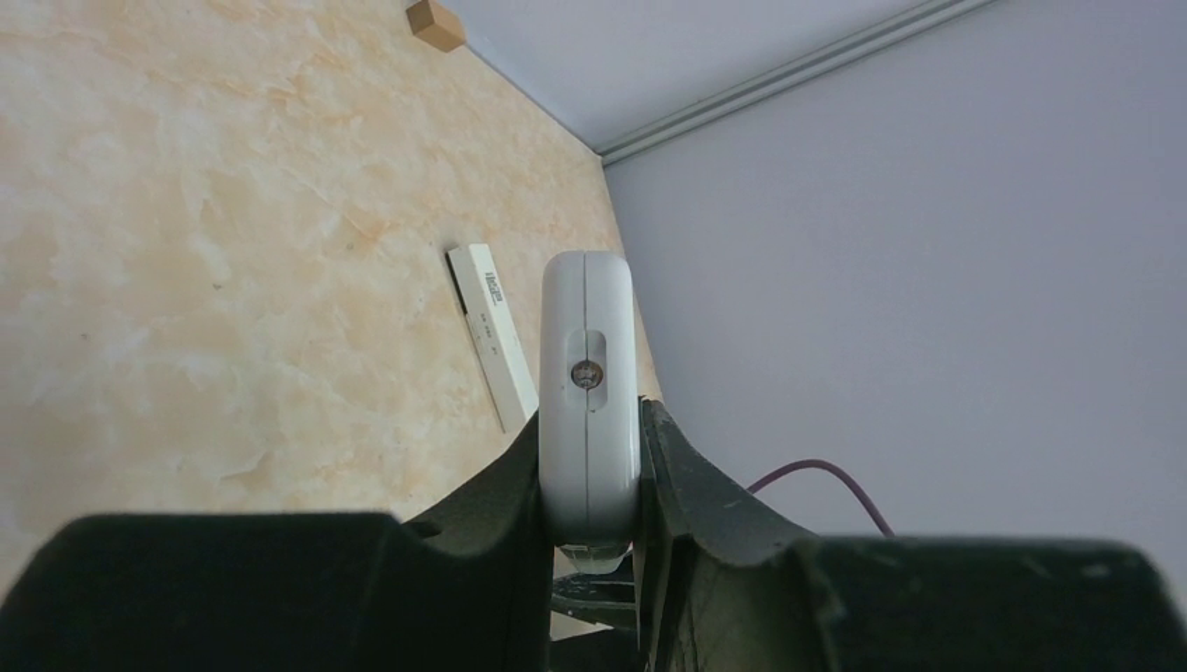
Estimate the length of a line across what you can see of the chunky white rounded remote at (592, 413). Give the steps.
Physical size ~ 1.7 cm
Edges: (539, 413), (637, 413)
Size in the image = 637 - 539 = 98 px
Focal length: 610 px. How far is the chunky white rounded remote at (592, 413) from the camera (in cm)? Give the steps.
Distance = focal length * physical size / size in the image = 610 * 1.7 / 98 = 10.6 cm
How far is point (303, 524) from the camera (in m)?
0.03
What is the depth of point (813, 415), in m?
0.84
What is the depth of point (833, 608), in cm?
3.5
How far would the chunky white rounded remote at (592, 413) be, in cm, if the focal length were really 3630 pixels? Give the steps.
Distance = focal length * physical size / size in the image = 3630 * 1.7 / 98 = 63.0 cm
